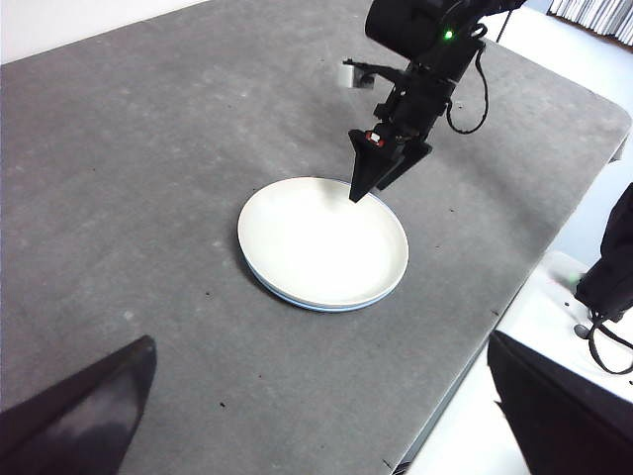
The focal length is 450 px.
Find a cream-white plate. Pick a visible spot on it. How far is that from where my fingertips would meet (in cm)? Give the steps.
Where the fingertips would meet: at (327, 345), depth ~ 12.3 cm
Cream-white plate: at (321, 242), depth ~ 54.5 cm
Forward = object depth - fingertip depth = 54.5 - 12.3 = 42.2 cm
Right of the fingertips ~ -0.3 cm
Down from the fingertips ~ -2.4 cm
Straight-line distance = sqrt(forward**2 + right**2 + down**2) = sqrt(42.2**2 + (-0.3)**2 + (-2.4)**2) = 42.3 cm
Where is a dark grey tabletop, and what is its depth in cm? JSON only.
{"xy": [130, 168], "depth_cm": 58.9}
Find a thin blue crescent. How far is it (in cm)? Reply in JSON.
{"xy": [298, 300], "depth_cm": 48.6}
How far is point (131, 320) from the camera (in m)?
0.457
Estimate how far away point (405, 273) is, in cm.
54.8
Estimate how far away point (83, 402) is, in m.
0.091
